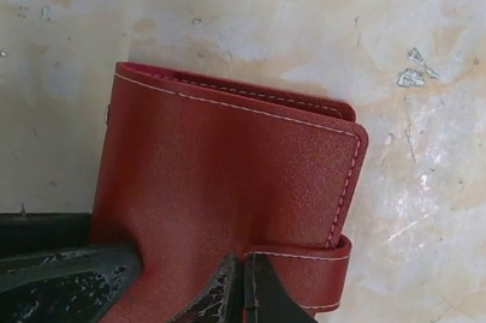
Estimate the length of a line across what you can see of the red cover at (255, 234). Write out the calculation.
Actual size ~ 8.1 cm
Edges: (94, 208), (348, 249)
Size in the image = sqrt((348 - 94)**2 + (249 - 208)**2) = 257 px
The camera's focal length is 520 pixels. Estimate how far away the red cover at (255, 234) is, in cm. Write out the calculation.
Distance = focal length * actual size / size in the image = 520 * 8.1 / 257 = 16.4 cm
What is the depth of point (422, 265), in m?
0.176
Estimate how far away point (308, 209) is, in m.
0.155
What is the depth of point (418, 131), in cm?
16.5
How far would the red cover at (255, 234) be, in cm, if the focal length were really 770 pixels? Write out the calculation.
Distance = focal length * actual size / size in the image = 770 * 8.1 / 257 = 24.3 cm
